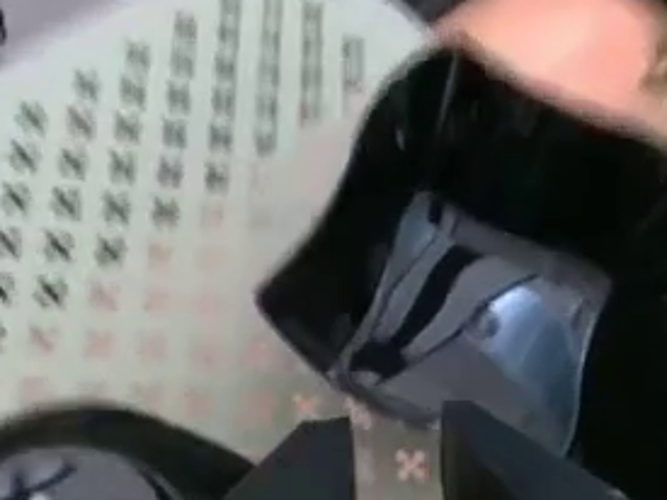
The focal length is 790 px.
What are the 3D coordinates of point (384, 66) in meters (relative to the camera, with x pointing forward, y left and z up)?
(0.219, -0.014, 0.050)

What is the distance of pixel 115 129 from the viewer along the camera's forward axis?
0.629 feet

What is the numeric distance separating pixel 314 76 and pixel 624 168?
8.3 cm

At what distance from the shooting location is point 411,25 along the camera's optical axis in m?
0.228

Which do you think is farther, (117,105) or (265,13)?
(265,13)

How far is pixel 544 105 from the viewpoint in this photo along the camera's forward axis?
0.178m

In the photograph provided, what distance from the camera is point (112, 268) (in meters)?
0.174

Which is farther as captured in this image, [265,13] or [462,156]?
[265,13]

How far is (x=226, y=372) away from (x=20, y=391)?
0.042 m

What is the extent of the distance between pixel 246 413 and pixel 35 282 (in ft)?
0.178

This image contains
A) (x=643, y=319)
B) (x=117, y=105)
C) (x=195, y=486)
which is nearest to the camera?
(x=195, y=486)

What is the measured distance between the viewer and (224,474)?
0.449 feet

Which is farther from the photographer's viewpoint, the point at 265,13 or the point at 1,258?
the point at 265,13

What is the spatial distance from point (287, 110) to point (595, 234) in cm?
8.2

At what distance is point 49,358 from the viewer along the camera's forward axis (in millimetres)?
162

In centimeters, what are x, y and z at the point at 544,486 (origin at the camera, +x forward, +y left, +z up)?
(7.7, -2.1, -2.3)

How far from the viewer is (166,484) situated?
0.440ft

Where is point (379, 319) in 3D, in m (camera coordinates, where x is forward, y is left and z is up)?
(0.175, -0.010, -0.016)

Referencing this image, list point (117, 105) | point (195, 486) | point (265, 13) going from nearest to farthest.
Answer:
point (195, 486)
point (117, 105)
point (265, 13)

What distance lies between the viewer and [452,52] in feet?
0.573

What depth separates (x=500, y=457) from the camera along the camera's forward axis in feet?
0.277

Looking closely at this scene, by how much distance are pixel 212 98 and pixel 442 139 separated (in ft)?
0.198
